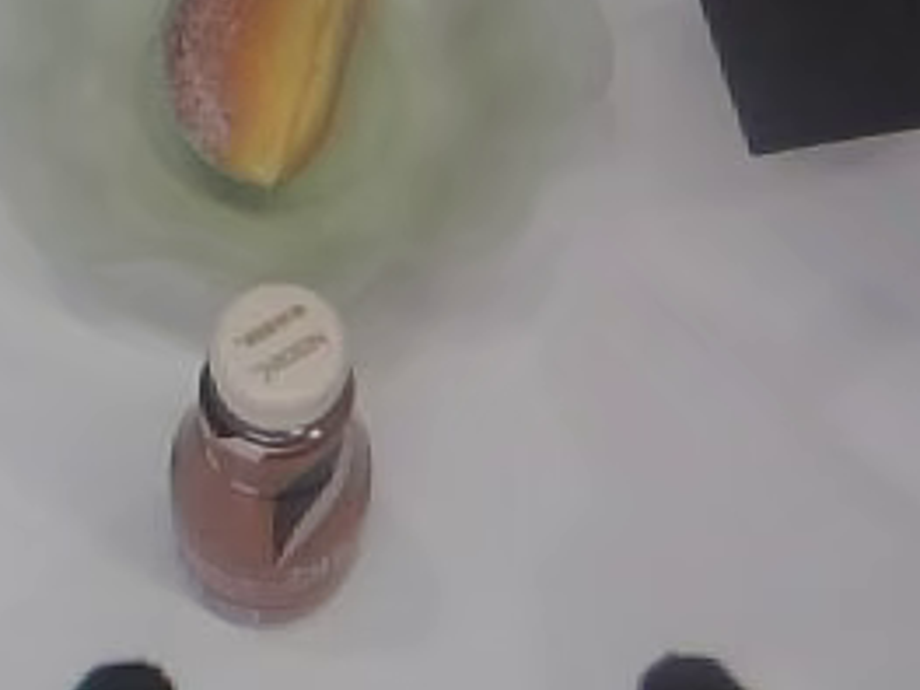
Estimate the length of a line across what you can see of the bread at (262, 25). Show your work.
True size ≈ 5.9 cm
Endpoints: (172, 2), (348, 48)
Apparent size = sqrt((348 - 172)^2 + (48 - 2)^2) = 182 px
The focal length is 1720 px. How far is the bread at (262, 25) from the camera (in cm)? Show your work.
Depth = focal length * true size / apparent size = 1720 * 5.9 / 182 = 55.8 cm
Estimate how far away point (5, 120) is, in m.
0.550
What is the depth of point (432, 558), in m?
0.544
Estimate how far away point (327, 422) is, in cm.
40.3
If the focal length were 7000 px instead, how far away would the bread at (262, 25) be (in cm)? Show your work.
Depth = focal length * true size / apparent size = 7000 * 5.9 / 182 = 226.9 cm
